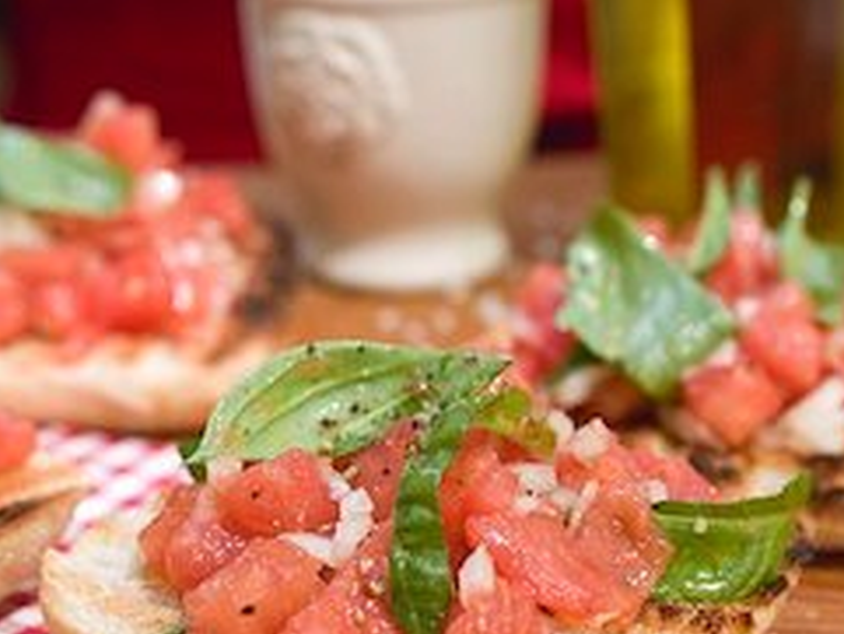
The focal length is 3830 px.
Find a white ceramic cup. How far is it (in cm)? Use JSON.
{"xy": [397, 82], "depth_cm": 71.4}
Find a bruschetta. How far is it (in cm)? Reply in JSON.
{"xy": [422, 586], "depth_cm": 50.9}
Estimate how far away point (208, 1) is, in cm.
90.6
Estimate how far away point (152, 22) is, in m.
0.911
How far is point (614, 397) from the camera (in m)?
0.612
